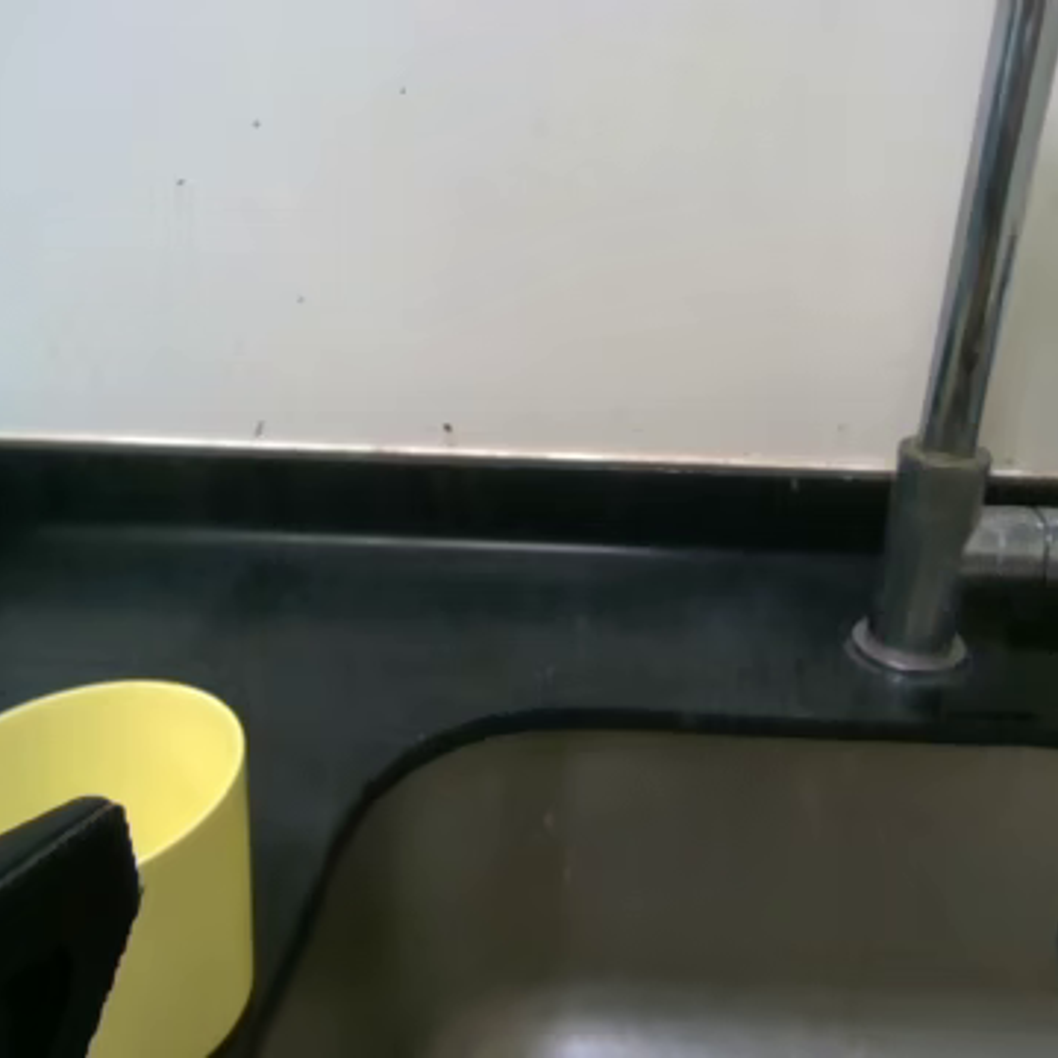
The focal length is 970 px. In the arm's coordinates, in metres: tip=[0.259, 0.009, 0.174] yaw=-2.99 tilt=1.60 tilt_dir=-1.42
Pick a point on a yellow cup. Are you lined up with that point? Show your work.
Yellow cup: at (136, 745)
Spot straight below the gripper: below the image
Offset right in the image ≈ -0.133 m
Offset up in the image ≈ 0.140 m
Image right, in the arm's axes = (cos(yaw), sin(yaw)) = (cos(-2.99), sin(-2.99)) = (-0.989, -0.151)
Image up, in the arm's axes = (-sin(yaw), cos(yaw)) = (0.151, -0.989)
Move = offset right × image right + offset up × image up = -0.133 × (-0.989, -0.151) + 0.140 × (0.151, -0.989) = (0.153, -0.118) m
Goal = tip + move = (0.259, 0.009) + (0.153, -0.118) = (0.412, -0.109) m
Distance to move = √(0.153² + (-0.118)²) = 0.193 m
Lined up (within 0.02 m)? 0.193 ≥ 0.02, so no
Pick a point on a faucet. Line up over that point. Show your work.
Faucet: at (950, 539)
Spot straight below the gripper: below the image
Offset right in the image ≈ 0.138 m
Offset up in the image ≈ 0.283 m
Image right, in the arm's axes = (cos(yaw), sin(yaw)) = (cos(-2.99), sin(-2.99)) = (-0.989, -0.151)
Image up, in the arm's axes = (-sin(yaw), cos(yaw)) = (0.151, -0.989)
Move = offset right × image right + offset up × image up = 0.138 × (-0.989, -0.151) + 0.283 × (0.151, -0.989) = (-0.094, -0.301) m
Goal = tip + move = (0.259, 0.009) + (-0.094, -0.301) = (0.165, -0.292) m
Distance to move = √((-0.094)² + (-0.301)²) = 0.315 m
Lined up before moving (within 0.02 m)? 0.315 ≥ 0.02, so no
